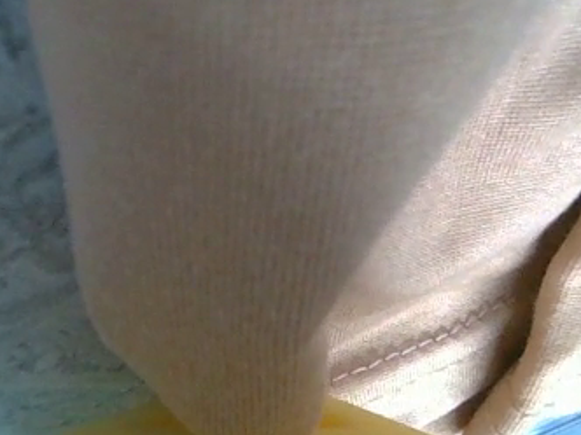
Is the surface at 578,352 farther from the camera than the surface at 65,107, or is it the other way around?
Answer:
surface at 578,352
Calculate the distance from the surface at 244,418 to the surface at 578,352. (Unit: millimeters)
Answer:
67
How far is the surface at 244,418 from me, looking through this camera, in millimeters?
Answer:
67
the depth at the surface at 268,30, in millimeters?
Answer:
45
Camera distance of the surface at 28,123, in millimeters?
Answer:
49
